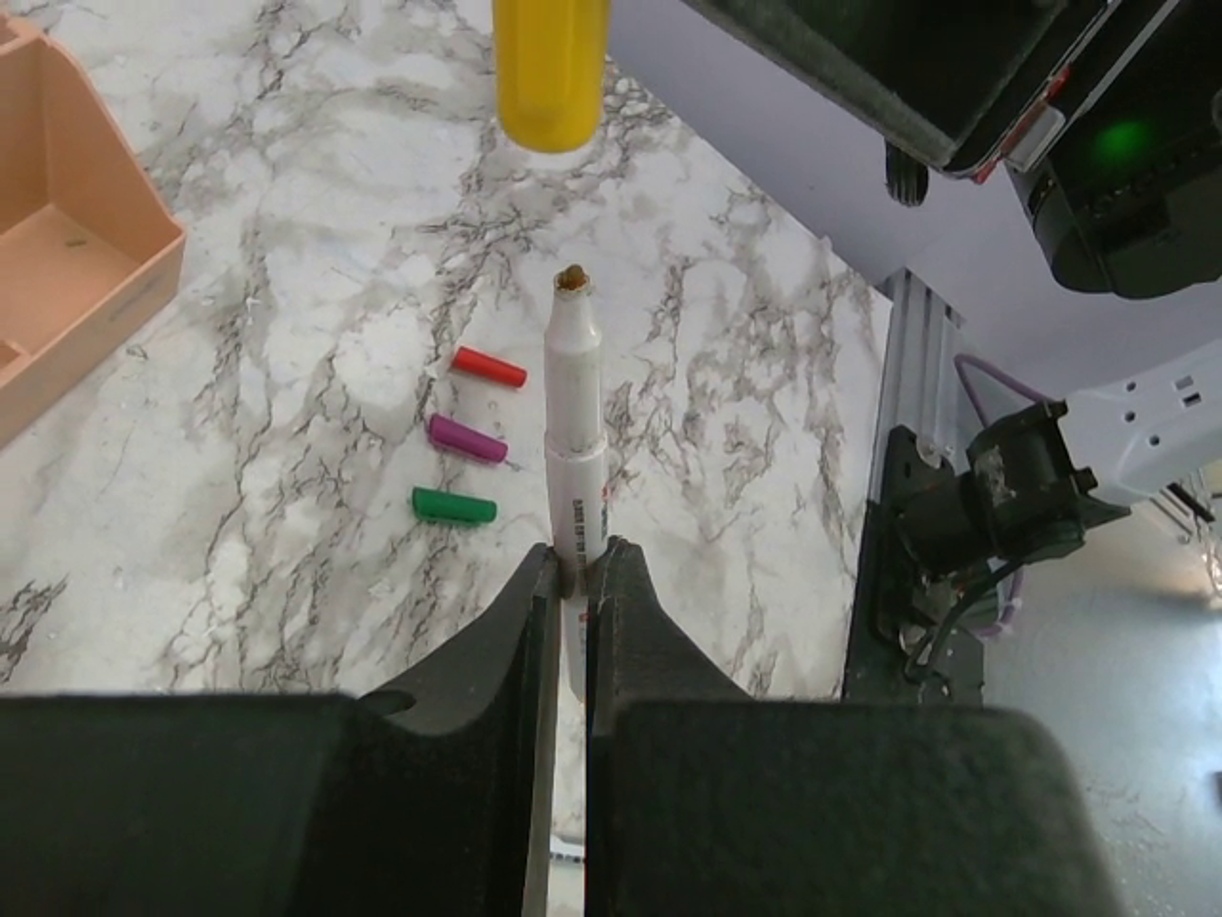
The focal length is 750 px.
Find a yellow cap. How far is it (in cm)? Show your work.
Location: (548, 39)
Opposite edges: (497, 76), (602, 76)
Size in the image = 602 - 497 = 105 px
Physical size ~ 1.0 cm
Depth = focal length * physical size / size in the image = 750 * 1.0 / 105 = 7.1 cm
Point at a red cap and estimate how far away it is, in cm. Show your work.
Location: (468, 362)
Opposite edges: (455, 357), (525, 378)
Size in the image = sqrt((525 - 455)**2 + (378 - 357)**2) = 73 px
Physical size ~ 3.9 cm
Depth = focal length * physical size / size in the image = 750 * 3.9 / 73 = 40.1 cm
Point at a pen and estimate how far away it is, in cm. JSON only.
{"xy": [575, 444], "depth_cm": 10.9}
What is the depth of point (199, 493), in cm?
30.8
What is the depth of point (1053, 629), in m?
0.620
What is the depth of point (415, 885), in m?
0.042
